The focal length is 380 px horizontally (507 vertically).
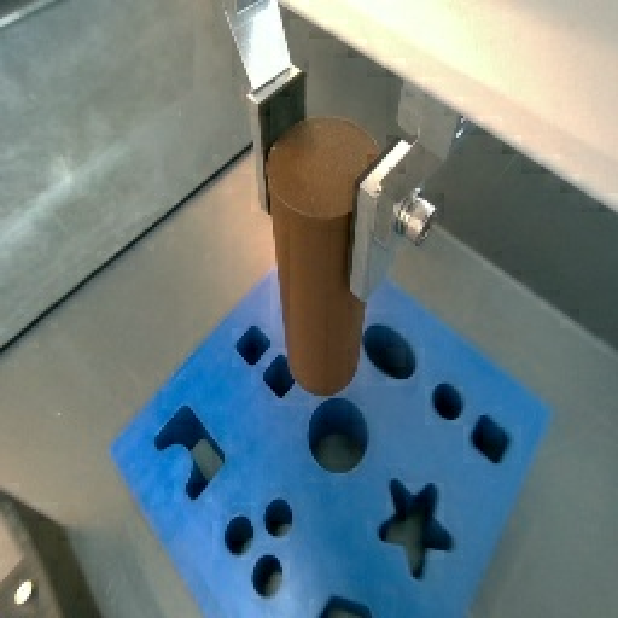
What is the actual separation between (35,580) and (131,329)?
7.33 inches

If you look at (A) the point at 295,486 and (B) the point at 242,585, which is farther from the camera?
(A) the point at 295,486

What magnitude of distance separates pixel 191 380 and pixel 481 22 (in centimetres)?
26.6

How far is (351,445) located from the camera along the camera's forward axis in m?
0.302

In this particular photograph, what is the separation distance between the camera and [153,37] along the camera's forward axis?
1.479 ft

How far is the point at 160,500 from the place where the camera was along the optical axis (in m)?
0.252

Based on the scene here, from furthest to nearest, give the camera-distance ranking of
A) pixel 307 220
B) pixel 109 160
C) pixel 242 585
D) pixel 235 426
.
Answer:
pixel 109 160 > pixel 235 426 > pixel 242 585 > pixel 307 220

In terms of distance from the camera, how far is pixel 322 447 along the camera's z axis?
0.302m

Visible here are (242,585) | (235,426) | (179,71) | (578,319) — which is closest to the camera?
(242,585)

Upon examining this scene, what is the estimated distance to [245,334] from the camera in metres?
0.310

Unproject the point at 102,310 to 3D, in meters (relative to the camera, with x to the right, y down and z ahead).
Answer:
(-0.209, 0.001, 0.393)

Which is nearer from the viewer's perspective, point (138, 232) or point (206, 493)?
point (206, 493)

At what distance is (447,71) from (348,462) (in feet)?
0.839

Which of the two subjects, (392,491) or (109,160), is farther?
(109,160)

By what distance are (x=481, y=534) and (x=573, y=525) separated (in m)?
0.101

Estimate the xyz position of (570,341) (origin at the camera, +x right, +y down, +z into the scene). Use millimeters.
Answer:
(248, 23, 343)

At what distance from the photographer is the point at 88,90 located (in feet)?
1.372

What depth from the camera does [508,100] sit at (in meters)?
0.070

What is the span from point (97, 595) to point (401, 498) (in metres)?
0.227

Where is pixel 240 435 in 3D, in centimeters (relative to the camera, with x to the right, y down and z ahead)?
(-4.4, 6.8, 27.0)

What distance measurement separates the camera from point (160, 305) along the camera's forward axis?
1.281ft

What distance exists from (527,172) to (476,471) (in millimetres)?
205

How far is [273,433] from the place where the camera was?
0.269 metres
